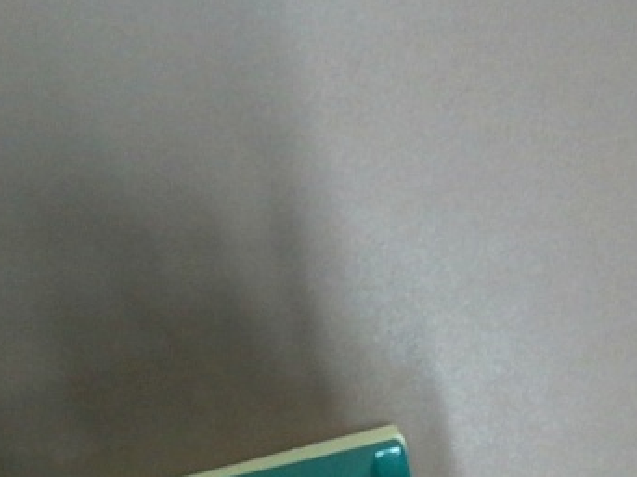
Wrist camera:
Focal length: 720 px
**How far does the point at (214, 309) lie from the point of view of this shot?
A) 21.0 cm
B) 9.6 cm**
A

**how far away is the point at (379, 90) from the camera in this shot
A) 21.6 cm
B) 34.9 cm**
A

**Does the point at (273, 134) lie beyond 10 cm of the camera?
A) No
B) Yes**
B

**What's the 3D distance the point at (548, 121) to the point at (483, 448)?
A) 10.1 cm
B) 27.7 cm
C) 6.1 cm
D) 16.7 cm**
A

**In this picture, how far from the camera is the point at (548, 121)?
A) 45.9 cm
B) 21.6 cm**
B

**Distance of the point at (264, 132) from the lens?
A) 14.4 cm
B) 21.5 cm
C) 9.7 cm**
B

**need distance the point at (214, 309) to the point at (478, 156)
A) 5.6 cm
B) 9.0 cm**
B

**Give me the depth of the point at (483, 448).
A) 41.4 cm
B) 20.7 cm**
B

